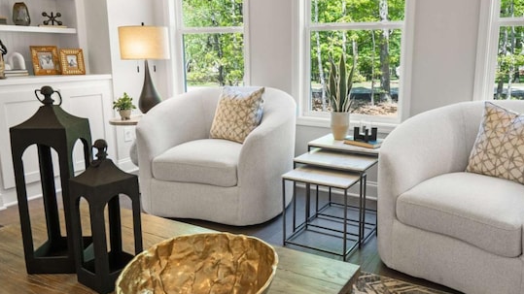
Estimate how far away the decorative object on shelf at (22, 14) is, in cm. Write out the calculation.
Opposite edges: (21, 1), (21, 25)
Real size ≈ 19.1 cm
Size in the image = 25 − 1 = 24 px
Focal length ≈ 420 px
Depth = focal length × real size / size in the image = 420 × 19.1 / 24 = 334.3 cm
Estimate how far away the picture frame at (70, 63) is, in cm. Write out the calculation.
Opposite edges: (59, 61), (84, 61)
Real size ≈ 21.2 cm
Size in the image = 84 − 59 = 25 px
Depth = focal length × real size / size in the image = 420 × 21.2 / 25 = 356.2 cm
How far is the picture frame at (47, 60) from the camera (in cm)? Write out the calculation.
Opposite edges: (31, 60), (59, 60)
Real size ≈ 23.5 cm
Size in the image = 59 − 31 = 28 px
Depth = focal length × real size / size in the image = 420 × 23.5 / 28 = 352.5 cm
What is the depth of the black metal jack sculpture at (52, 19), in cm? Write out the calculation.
Opposite edges: (41, 15), (61, 15)
Real size ≈ 17.4 cm
Size in the image = 61 − 41 = 20 px
Depth = focal length × real size / size in the image = 420 × 17.4 / 20 = 365.4 cm
